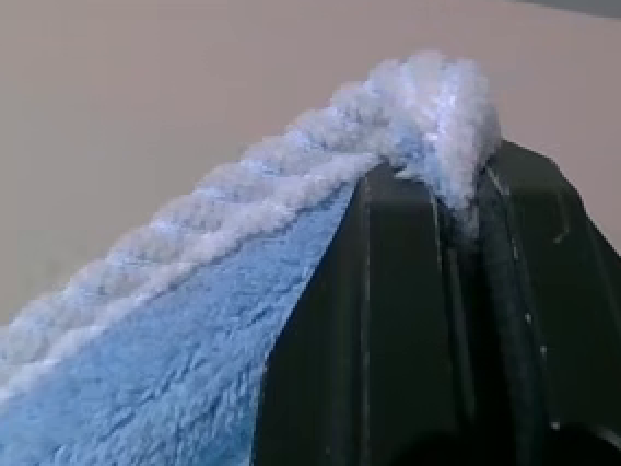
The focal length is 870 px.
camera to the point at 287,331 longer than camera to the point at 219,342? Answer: nope
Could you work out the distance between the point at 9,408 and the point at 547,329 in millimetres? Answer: As the crow flies, the point at 9,408 to the point at 547,329 is 74 millimeters.
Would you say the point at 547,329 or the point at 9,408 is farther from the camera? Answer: Depth comparison of the point at 547,329 and the point at 9,408: the farther is the point at 9,408.
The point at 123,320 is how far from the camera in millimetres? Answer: The picture puts the point at 123,320 at a depth of 111 millimeters.
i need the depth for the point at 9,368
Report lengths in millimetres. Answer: The distance from the camera to the point at 9,368 comes out to 118 millimeters.
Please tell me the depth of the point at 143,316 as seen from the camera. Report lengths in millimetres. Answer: Seen from the camera, the point at 143,316 lies at a depth of 109 millimeters.
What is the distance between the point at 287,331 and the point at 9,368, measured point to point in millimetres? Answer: The distance from the point at 287,331 to the point at 9,368 is 59 millimeters.
